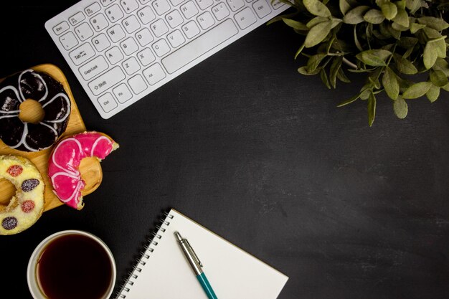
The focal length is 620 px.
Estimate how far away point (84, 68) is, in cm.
63.4
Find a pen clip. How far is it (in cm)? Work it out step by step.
Location: (193, 253)
Edge pixels: (184, 239), (201, 267)
Apparent size = √((201 - 184)² + (267 - 239)²) = 33 px
True size ≈ 3.5 cm
Depth = focal length × true size / apparent size = 620 × 3.5 / 33 = 65.8 cm
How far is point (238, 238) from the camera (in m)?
0.67
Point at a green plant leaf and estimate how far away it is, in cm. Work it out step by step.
Location: (374, 57)
Edge pixels: (356, 57), (391, 54)
Apparent size = √((391 - 356)² + (57 - 54)²) = 35 px
True size ≈ 3.0 cm
Depth = focal length × true size / apparent size = 620 × 3.0 / 35 = 53.1 cm
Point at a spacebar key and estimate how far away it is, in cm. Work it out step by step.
Location: (199, 46)
Edge pixels: (165, 67), (234, 25)
Apparent size = √((234 - 165)² + (67 - 25)²) = 81 px
True size ≈ 8.4 cm
Depth = focal length × true size / apparent size = 620 × 8.4 / 81 = 64.3 cm
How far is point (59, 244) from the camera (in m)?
0.63
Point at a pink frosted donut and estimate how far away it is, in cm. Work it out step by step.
Location: (72, 162)
Edge pixels: (57, 196), (95, 132)
Apparent size = √((95 - 57)² + (196 - 132)²) = 74 px
True size ≈ 7.4 cm
Depth = focal length × true size / apparent size = 620 × 7.4 / 74 = 62.0 cm
